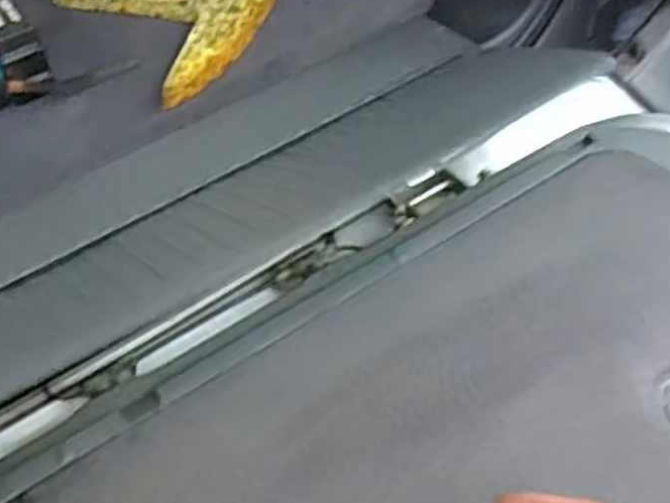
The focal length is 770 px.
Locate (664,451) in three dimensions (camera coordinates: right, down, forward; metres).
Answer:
(0.202, 0.125, 0.508)

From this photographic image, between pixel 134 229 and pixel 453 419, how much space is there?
28.9 cm

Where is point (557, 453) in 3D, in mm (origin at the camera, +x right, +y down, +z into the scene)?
(136, 126, 500)

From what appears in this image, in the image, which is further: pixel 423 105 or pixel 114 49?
pixel 114 49

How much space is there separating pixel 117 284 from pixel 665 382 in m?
0.387

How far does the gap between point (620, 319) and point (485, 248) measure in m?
0.108

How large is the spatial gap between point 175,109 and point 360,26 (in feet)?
0.703

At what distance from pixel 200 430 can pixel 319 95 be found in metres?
0.344

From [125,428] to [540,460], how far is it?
27.3 cm

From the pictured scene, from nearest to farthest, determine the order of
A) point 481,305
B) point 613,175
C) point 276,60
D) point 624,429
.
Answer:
1. point 624,429
2. point 481,305
3. point 613,175
4. point 276,60

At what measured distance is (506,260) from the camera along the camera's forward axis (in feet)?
2.018

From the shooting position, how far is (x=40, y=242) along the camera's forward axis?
1.980 ft

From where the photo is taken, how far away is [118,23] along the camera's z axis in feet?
2.623

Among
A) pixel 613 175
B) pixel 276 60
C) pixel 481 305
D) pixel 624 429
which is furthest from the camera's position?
pixel 276 60

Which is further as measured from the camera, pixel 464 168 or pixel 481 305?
pixel 464 168

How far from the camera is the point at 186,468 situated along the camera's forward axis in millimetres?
493

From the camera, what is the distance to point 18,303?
54.9 cm

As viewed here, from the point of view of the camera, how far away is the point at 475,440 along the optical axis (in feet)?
1.671

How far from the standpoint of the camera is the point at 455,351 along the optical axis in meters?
0.553

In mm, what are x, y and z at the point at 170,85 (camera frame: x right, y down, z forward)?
(-154, -155, 707)

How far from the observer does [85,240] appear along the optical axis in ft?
1.987

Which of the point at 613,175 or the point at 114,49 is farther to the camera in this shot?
the point at 114,49

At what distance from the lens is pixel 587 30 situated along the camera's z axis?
852 millimetres
